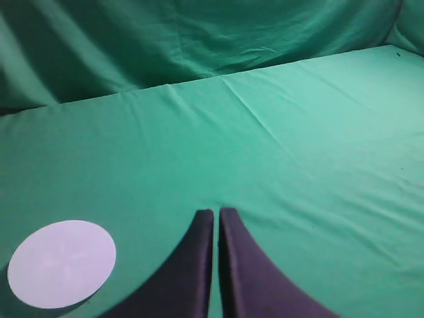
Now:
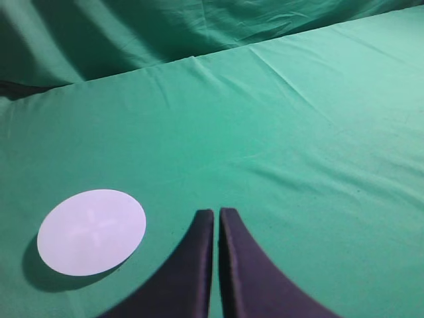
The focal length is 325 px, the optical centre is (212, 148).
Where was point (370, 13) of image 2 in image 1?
[333, 52]
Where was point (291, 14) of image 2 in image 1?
[262, 49]
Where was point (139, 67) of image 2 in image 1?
[114, 91]
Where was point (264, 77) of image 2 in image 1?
[234, 110]
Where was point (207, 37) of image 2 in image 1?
[182, 66]
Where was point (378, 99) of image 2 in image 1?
[335, 137]
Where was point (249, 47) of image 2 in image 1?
[221, 78]
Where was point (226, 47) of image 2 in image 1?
[200, 76]
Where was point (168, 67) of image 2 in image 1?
[143, 94]
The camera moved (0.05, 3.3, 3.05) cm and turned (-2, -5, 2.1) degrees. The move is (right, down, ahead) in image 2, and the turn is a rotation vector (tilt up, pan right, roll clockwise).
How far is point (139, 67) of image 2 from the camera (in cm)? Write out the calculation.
Match in image 1: (114, 91)
Lens distortion: small
Without the rotation = (114, 91) rotated by (2, 5, -2.1) degrees = (142, 84)
Disparity in y = 84 - 67 = 17 px
Pixels from centre = 84 - 148 = -64 px
Depth = (focal length * move down - pixels from centre * move ahead) / disparity = (325 * 3.3 - (-64) * 3.05) / 17 = (1072.5 - (-195.2)) / 17 = 1267.7 / 17 = 74.6 cm
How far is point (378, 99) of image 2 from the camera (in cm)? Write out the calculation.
Match in image 1: (335, 137)
Lens distortion: small
Without the rotation = (335, 137) rotated by (2, 5, -2.1) degrees = (368, 120)
Disparity in y = 120 - 99 = 21 px
Pixels from centre = 120 - 148 = -28 px
Depth = (focal length * move down - pixels from centre * move ahead) / disparity = (325 * 3.3 - (-28) * 3.05) / 21 = (1072.5 - (-85.4)) / 21 = 1157.9 / 21 = 55.1 cm
